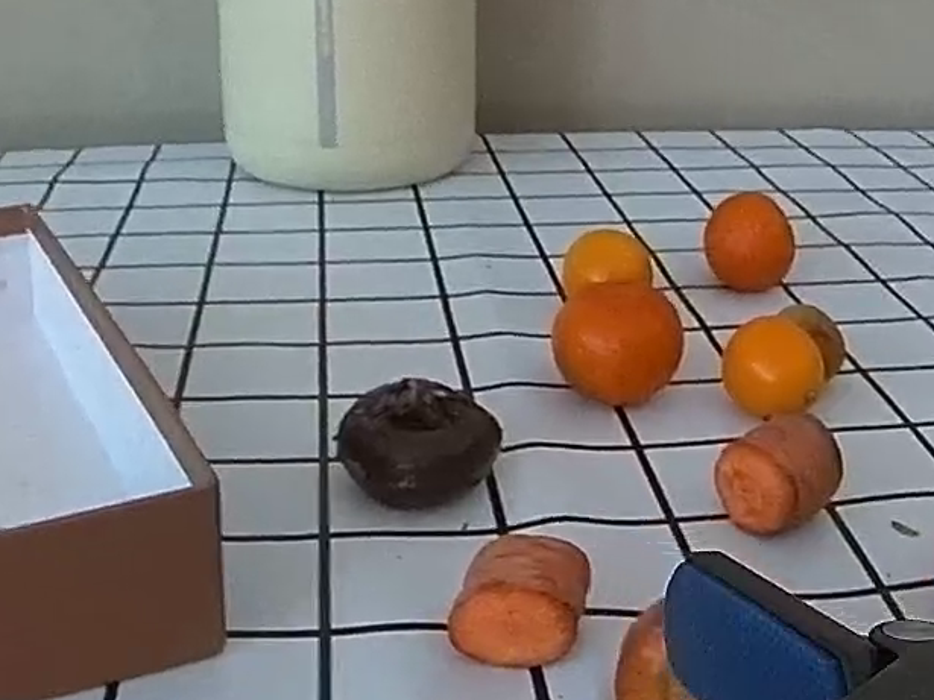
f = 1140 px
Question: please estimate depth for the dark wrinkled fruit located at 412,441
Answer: 29cm

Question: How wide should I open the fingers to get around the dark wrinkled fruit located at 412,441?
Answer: 4cm

